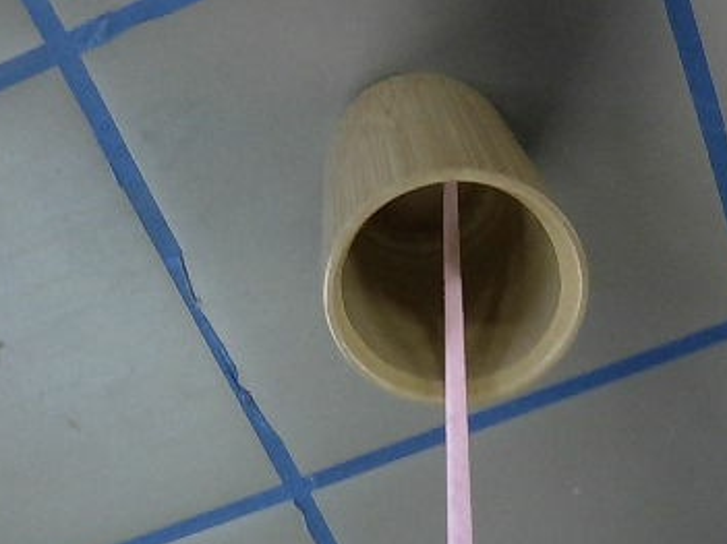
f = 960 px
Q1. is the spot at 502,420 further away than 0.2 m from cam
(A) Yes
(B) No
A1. A

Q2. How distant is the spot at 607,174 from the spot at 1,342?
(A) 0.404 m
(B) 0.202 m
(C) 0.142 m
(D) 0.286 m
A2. D

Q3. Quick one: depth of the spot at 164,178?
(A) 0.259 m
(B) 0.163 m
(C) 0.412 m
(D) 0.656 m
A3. C

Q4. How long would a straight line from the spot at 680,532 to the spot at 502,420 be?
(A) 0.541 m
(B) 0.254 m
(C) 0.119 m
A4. C

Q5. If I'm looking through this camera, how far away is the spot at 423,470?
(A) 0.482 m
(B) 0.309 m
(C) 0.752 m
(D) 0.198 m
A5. A

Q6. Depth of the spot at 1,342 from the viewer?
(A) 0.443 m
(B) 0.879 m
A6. A

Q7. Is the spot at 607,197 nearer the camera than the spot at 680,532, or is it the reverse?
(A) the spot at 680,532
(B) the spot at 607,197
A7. B

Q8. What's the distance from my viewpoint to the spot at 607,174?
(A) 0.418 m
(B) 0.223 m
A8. A

